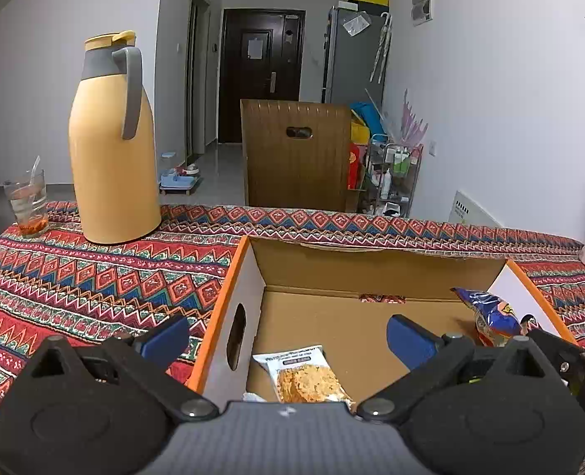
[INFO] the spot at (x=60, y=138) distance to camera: 2.3 m
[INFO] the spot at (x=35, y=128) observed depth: 2.2 m
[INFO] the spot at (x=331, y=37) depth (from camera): 2.4 m
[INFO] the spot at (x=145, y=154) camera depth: 0.4 m
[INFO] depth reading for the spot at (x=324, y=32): 3.7 m
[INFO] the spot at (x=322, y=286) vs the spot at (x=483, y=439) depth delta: 0.3 m
